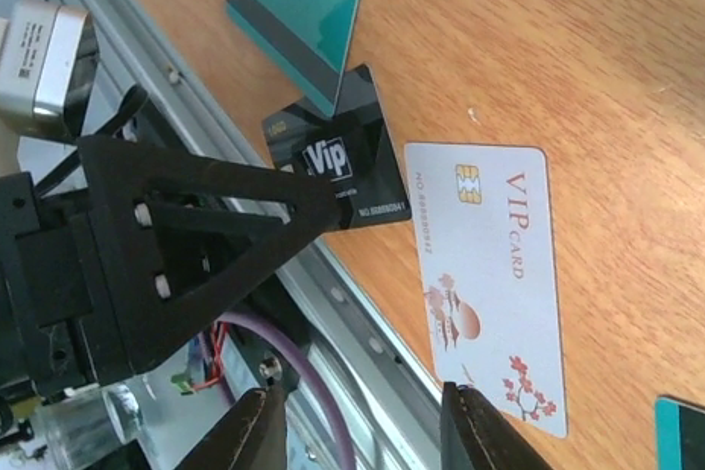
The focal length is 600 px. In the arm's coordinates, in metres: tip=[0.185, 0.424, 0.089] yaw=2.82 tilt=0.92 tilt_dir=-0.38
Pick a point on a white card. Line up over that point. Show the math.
White card: pixel (479, 196)
Where the gripper would land: (633, 271)
Gap right in the image ≈ -0.047 m
Gap up in the image ≈ 0.004 m
Image right, in the arm's axes = (cos(yaw), sin(yaw)) = (cos(2.82), sin(2.82)) = (-0.949, 0.316)
Image up, in the arm's axes = (-sin(yaw), cos(yaw)) = (-0.316, -0.949)
Move = gap right × image right + gap up × image up = -0.047 × (-0.949, 0.316) + 0.004 × (-0.316, -0.949) = (0.043, -0.019) m
Goal = tip + move = (0.185, 0.424) + (0.043, -0.019) = (0.228, 0.405) m
Distance to move = √(0.043² + (-0.019)²) = 0.047 m
Already lined up (within 0.02 m)? 0.047 ≥ 0.02, so no
